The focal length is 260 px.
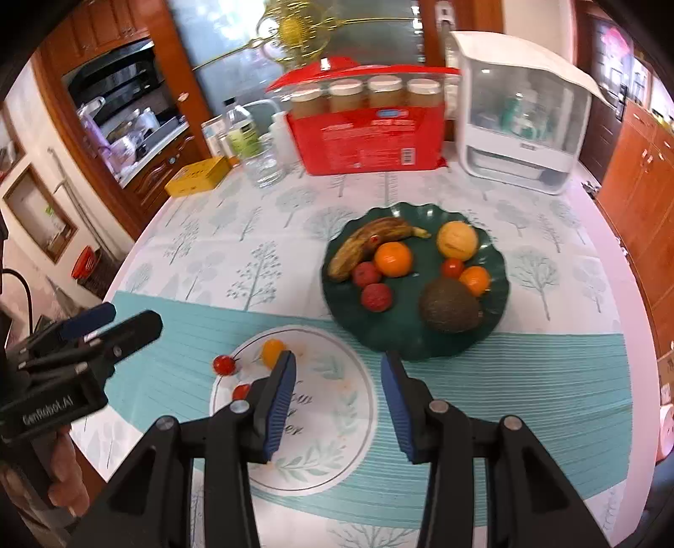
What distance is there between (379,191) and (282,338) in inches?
12.09

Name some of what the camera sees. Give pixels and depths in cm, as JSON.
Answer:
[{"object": "round white mat", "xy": [328, 425], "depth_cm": 24.5}, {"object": "dark green plate", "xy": [405, 345], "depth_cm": 26.8}, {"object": "dark avocado", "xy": [449, 306], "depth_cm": 23.6}]

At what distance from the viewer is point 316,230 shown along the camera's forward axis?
1.335 feet

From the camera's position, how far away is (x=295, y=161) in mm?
556

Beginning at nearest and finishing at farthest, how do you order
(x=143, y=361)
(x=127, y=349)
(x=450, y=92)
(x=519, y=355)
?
(x=127, y=349) → (x=519, y=355) → (x=143, y=361) → (x=450, y=92)

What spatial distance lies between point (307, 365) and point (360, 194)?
12.29 inches

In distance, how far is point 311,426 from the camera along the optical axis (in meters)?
0.25

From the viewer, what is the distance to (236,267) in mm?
393

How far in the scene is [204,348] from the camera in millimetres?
321

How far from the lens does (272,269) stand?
0.38 meters

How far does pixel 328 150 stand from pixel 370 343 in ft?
1.19

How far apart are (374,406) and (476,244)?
23.1 centimetres

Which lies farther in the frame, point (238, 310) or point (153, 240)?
point (153, 240)

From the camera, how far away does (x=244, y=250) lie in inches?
16.21

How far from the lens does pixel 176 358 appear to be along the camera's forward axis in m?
0.32

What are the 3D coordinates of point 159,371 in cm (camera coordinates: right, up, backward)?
(-27.3, -12.4, -31.1)

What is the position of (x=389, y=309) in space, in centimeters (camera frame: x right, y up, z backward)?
(6.1, -2.3, -30.3)

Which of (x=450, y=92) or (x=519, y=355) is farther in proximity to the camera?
(x=450, y=92)
